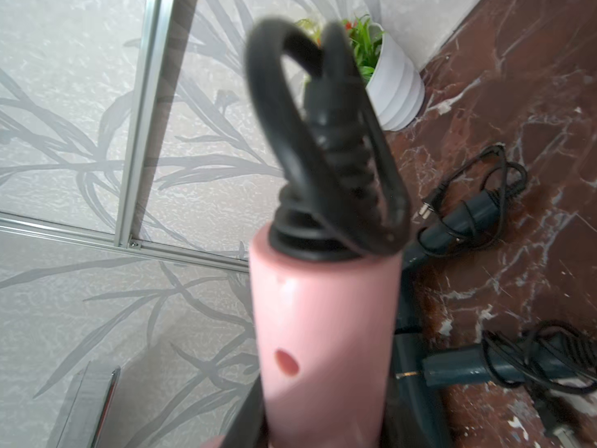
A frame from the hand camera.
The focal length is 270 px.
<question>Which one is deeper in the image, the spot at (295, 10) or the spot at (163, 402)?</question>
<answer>The spot at (163, 402)</answer>
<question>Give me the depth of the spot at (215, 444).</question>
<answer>6.6 centimeters</answer>
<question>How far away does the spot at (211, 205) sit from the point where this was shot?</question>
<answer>72.6 centimeters</answer>
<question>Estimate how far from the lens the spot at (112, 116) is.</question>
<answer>53.5 centimeters</answer>
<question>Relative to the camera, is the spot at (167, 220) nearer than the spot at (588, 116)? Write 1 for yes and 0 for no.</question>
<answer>0</answer>
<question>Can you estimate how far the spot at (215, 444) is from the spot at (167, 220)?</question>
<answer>76.7 centimeters</answer>
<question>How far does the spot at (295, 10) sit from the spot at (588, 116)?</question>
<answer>39.3 centimeters</answer>
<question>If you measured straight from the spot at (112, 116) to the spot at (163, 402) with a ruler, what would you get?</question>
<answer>59.1 centimeters</answer>
